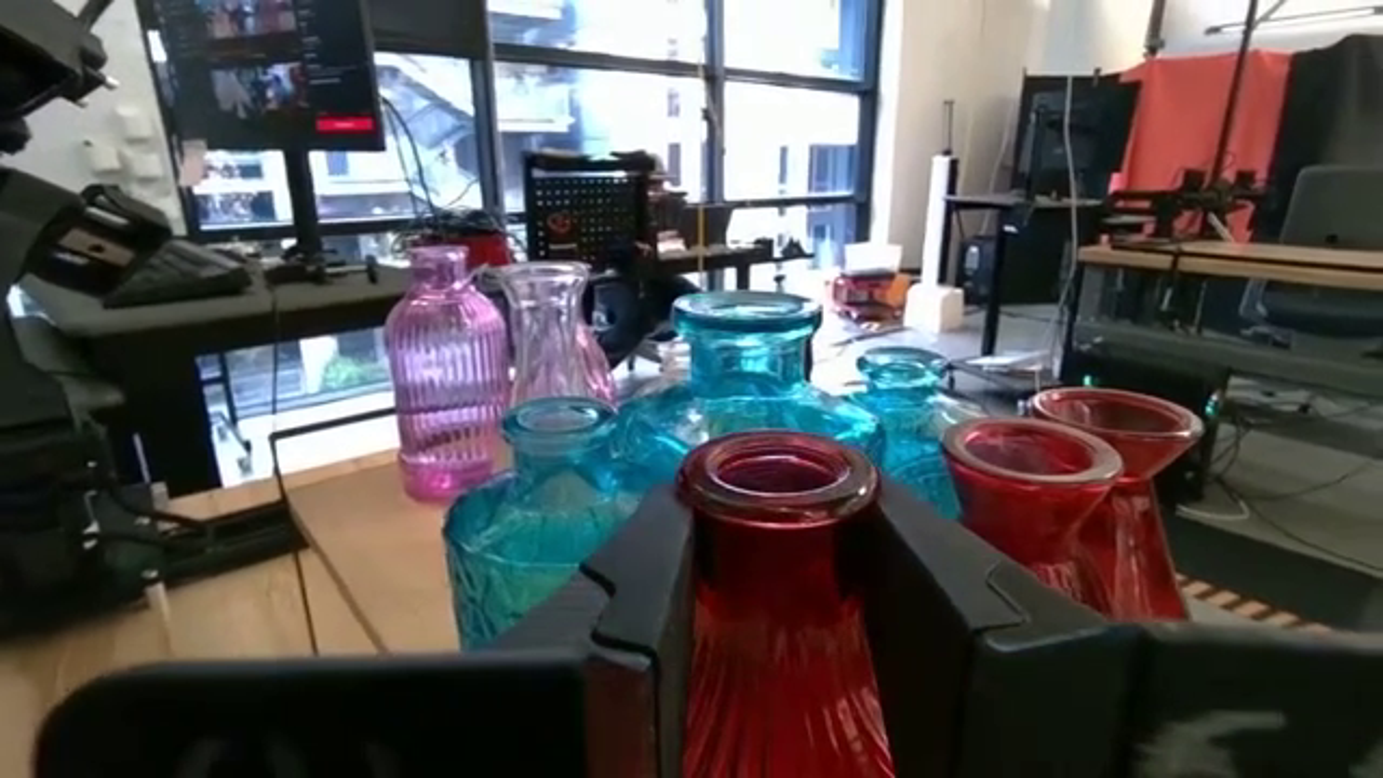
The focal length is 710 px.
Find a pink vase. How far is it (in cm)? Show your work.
Pixel: (444, 368)
Edge pixels: (391, 380), (509, 364)
Span in pixels = √((509 − 391)² + (380 − 364)²) = 119 px
Real span ≈ 5.9 cm
Depth = focal length × real span / span in pixels = 710 × 5.9 / 119 = 35.2 cm
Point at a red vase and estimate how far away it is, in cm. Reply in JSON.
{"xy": [779, 627], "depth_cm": 9.5}
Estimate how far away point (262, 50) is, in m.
1.04
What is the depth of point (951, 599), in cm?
6.7
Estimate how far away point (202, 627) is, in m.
0.50
